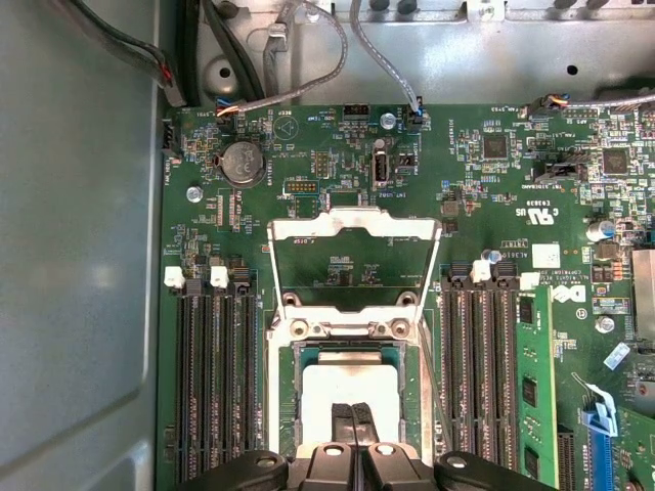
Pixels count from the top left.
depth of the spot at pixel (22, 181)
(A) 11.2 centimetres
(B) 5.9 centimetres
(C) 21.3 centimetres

A

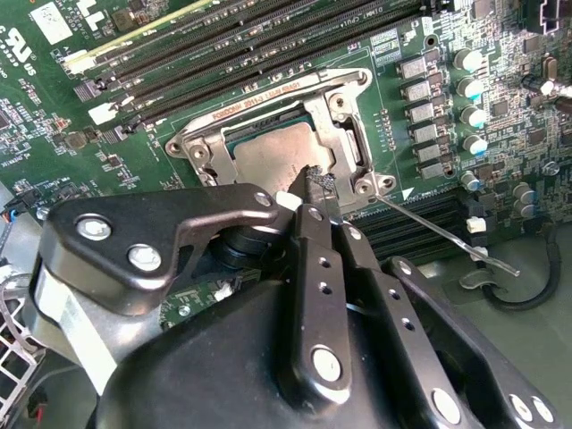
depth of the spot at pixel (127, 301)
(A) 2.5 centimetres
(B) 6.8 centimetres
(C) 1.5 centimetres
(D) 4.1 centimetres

B

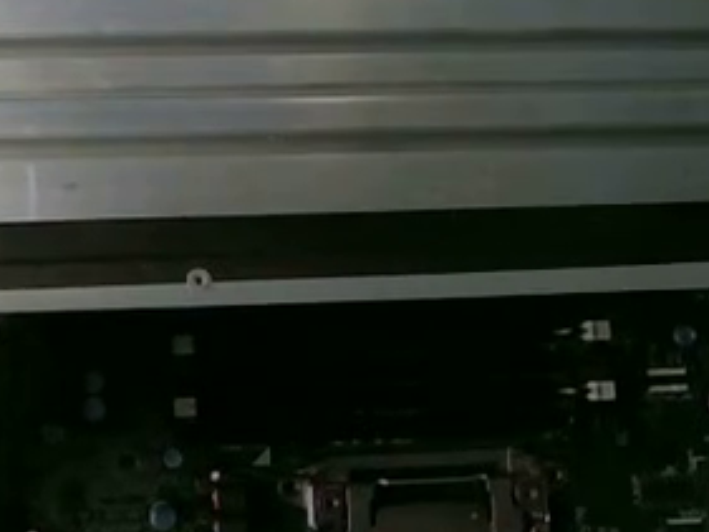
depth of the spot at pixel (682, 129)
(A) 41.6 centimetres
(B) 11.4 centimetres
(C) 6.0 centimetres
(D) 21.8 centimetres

A

